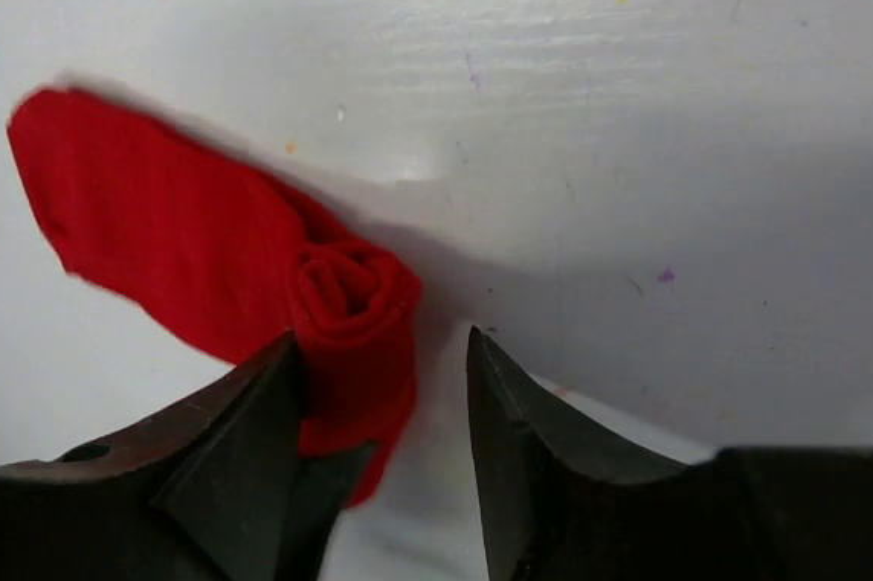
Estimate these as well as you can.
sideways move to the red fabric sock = 2 in to the left
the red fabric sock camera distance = 7 in
